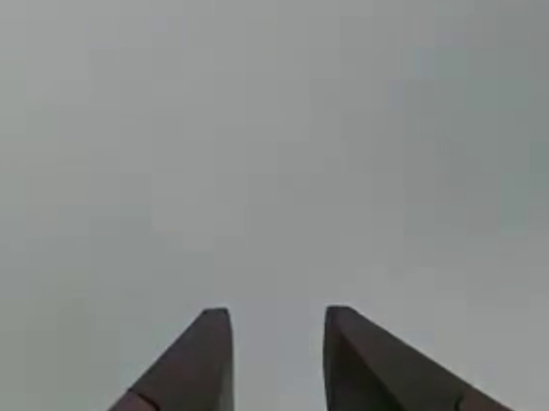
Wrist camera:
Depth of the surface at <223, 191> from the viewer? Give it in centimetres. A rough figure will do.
20 centimetres
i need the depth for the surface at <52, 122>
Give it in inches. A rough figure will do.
8 inches
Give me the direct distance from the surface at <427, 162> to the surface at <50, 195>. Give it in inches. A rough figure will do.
5 inches
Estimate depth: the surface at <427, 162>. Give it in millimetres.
215 millimetres
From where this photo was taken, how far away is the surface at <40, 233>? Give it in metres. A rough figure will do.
0.19 metres
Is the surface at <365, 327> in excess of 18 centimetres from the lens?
no
